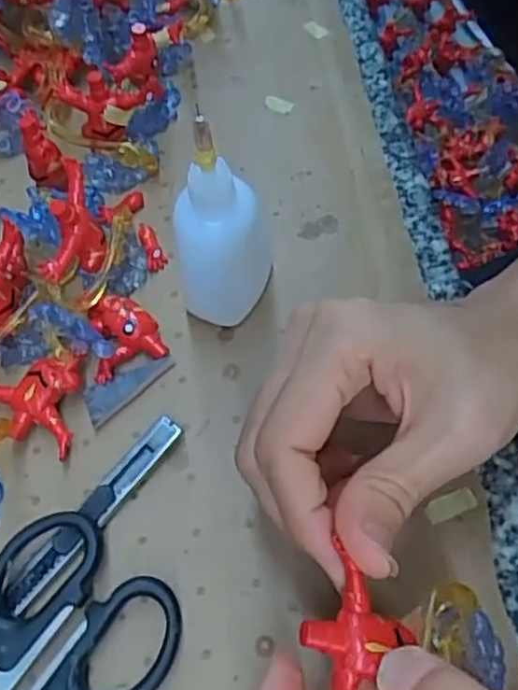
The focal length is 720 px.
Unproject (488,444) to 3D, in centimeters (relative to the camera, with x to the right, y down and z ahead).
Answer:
(6.6, 2.9, 21.3)

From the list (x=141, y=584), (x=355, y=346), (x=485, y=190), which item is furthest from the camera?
(x=485, y=190)

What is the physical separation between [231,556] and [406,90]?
51.7cm

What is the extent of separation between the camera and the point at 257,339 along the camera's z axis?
0.298m

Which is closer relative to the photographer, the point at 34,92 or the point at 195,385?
the point at 195,385

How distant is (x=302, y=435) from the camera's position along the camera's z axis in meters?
0.208

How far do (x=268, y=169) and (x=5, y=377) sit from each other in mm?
149

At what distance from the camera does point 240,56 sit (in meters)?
0.368

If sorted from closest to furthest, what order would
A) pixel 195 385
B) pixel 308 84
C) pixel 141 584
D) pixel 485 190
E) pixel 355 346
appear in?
pixel 355 346 < pixel 141 584 < pixel 195 385 < pixel 308 84 < pixel 485 190

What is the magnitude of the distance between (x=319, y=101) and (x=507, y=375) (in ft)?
0.623

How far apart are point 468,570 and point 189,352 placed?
0.131m

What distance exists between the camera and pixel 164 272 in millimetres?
314

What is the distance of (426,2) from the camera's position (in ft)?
2.291

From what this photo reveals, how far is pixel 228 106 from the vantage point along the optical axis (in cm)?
35.1

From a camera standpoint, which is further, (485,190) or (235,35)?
(485,190)

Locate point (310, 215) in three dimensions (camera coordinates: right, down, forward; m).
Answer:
(0.023, -0.058, 0.321)

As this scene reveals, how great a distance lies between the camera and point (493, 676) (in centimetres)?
19.5

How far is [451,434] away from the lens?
0.698 feet

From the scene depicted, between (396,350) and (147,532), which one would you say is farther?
(147,532)

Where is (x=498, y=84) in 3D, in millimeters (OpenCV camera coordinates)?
(209, -227, 627)

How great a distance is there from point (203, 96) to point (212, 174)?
14.1cm

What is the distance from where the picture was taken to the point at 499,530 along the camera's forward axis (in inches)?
10.39

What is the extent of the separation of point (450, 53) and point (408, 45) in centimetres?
4.0
